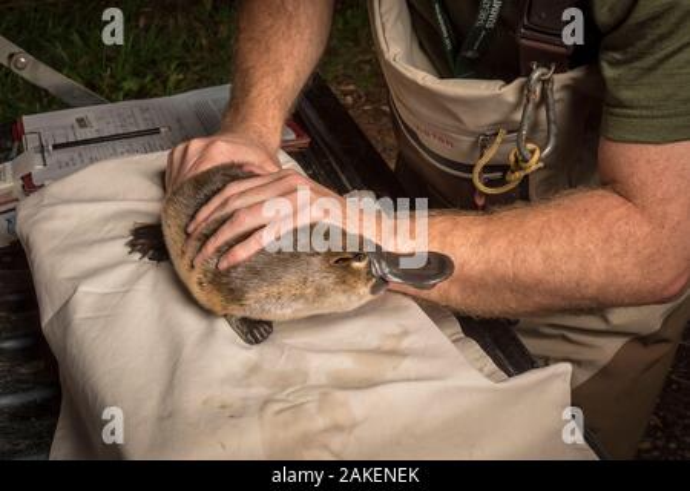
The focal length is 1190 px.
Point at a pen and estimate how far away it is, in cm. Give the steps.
Position in the image: (108, 138)
Edge pixels: (48, 148), (169, 128)
Size in the image = √((169 − 48)² + (148 − 128)²) = 123 px
Physical size ≈ 14.0 cm
Distance = focal length × physical size ÷ size in the image = 1190 × 14.0 ÷ 123 = 135.4 cm
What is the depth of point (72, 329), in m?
0.997
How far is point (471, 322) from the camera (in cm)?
108.0
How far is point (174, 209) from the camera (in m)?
1.077
